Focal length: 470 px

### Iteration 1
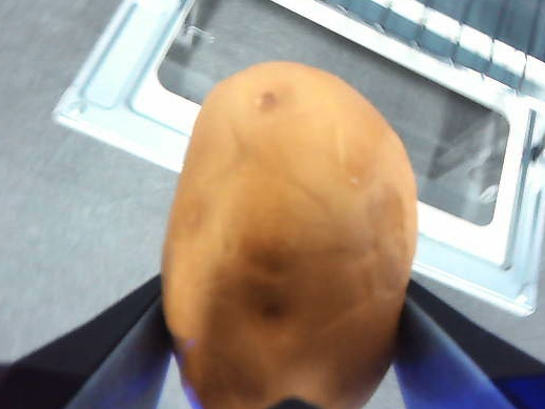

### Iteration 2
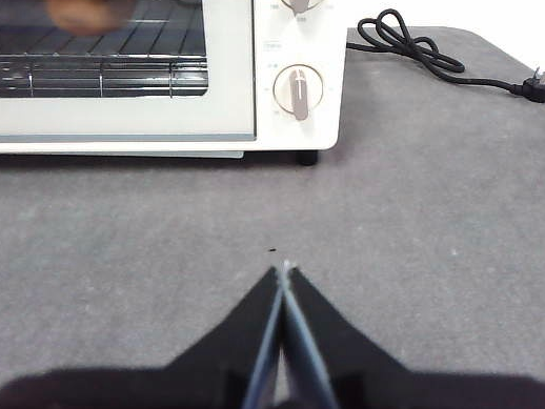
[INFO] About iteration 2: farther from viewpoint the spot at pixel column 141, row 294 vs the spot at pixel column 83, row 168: The spot at pixel column 83, row 168
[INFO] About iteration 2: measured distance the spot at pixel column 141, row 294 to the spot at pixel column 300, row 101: 16.9 cm
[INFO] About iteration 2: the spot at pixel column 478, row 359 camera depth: 25.1 cm
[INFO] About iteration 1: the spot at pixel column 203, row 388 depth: 9.3 cm
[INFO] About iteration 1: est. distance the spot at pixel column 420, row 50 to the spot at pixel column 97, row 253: 24.1 cm
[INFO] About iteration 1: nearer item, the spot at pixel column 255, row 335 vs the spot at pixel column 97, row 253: The spot at pixel column 255, row 335
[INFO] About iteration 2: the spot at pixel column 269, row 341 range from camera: 9.9 cm
